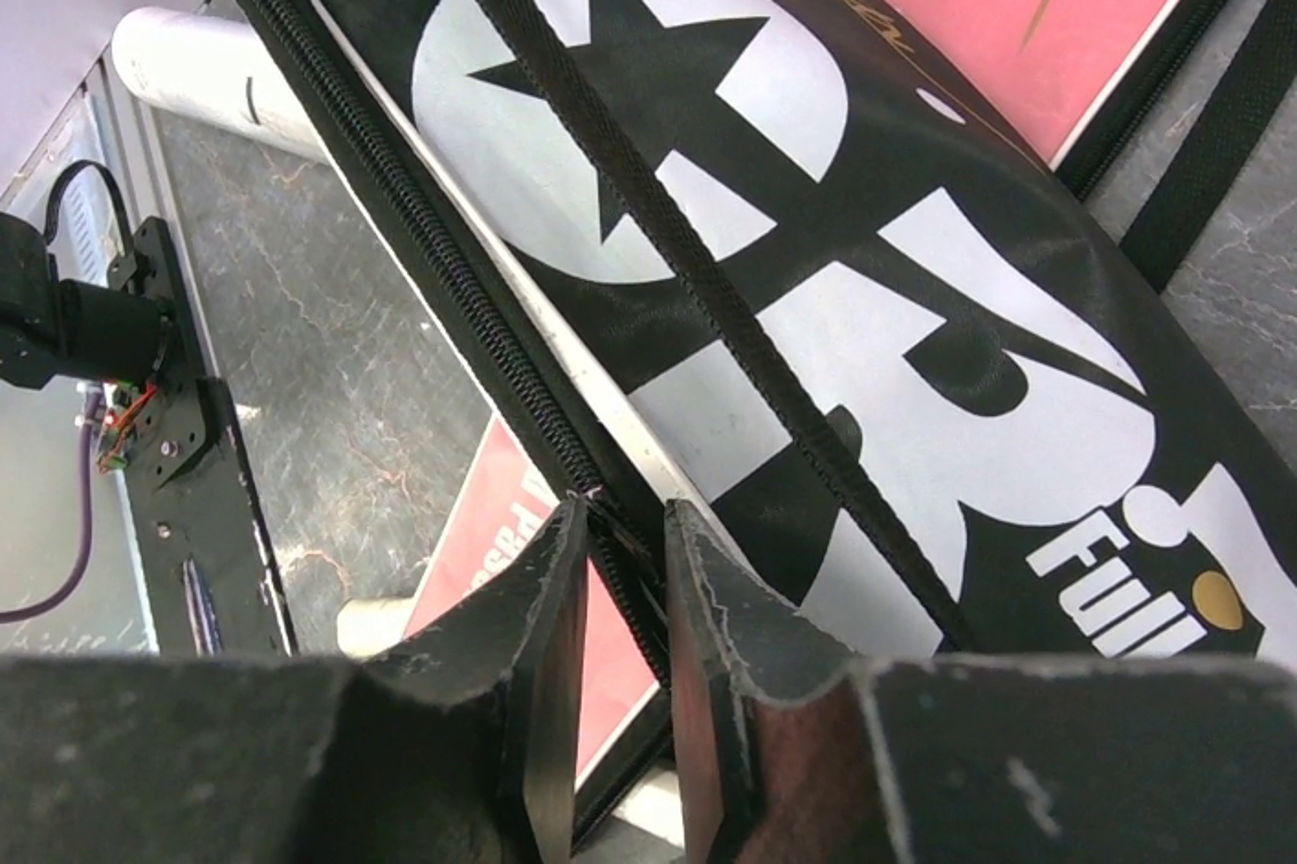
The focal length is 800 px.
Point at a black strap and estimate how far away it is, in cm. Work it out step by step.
Position in the image: (1197, 180)
Opposite edges: (1205, 109), (1258, 141)
Size in the image = sqrt((1258 - 1205)**2 + (141 - 109)**2) = 62 px
True size ~ 1.8 cm
Depth = focal length * true size / size in the image = 800 * 1.8 / 62 = 23.2 cm
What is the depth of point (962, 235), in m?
0.192
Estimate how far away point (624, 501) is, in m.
0.151
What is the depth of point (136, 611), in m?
0.524
